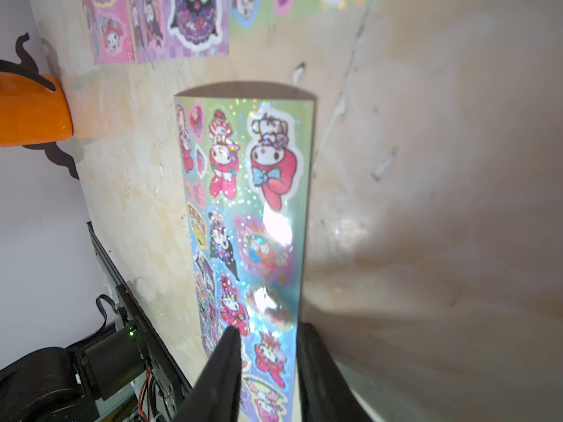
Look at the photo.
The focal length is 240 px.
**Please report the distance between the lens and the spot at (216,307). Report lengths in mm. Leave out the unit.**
140

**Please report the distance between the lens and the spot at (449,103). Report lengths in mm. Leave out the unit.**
48

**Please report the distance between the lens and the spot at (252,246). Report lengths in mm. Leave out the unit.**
102

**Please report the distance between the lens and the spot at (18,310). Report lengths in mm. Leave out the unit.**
454

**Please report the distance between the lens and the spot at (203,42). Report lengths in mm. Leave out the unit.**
85

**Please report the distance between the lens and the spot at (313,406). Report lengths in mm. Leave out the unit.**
73

